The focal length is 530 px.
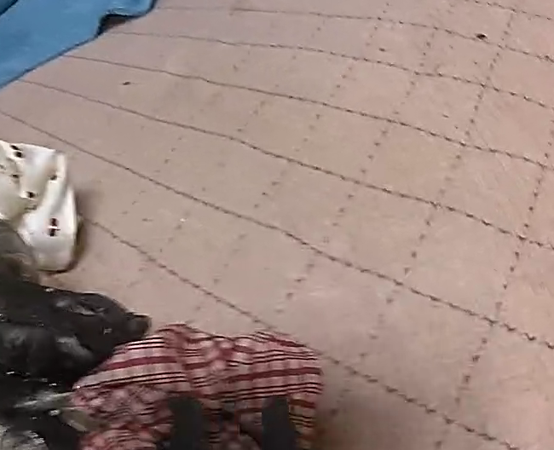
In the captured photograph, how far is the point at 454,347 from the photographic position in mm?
150

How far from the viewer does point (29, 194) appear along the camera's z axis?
20.9 centimetres

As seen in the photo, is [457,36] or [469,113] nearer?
[469,113]

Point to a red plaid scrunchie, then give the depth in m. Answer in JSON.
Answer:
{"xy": [227, 369], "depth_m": 0.129}

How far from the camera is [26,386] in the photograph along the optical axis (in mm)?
130

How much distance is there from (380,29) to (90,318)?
211mm

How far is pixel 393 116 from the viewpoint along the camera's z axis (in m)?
0.220

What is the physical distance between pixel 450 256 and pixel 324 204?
5.5cm

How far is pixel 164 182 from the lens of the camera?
24.5cm

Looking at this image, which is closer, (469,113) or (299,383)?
(299,383)

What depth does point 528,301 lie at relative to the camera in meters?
0.150

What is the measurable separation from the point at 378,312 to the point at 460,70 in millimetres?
126

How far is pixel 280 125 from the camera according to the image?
240 mm

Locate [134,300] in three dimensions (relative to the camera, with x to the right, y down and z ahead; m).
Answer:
(-0.058, 0.030, 0.206)

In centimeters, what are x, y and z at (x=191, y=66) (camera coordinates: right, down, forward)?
(-5.0, -9.6, 30.2)

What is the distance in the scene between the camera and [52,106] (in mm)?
336

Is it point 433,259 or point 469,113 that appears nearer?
point 433,259

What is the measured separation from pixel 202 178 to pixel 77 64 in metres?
0.200
